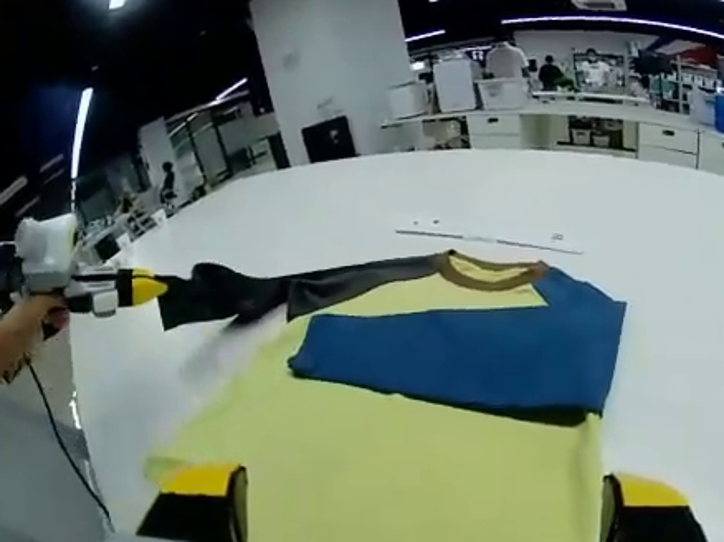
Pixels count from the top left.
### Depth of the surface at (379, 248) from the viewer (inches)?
21

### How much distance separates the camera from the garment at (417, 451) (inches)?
9

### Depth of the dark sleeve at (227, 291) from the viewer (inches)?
17

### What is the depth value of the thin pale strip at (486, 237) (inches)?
19

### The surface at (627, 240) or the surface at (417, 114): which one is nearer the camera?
surface at (627, 240)

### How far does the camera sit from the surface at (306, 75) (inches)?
108

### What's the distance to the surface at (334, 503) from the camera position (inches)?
8

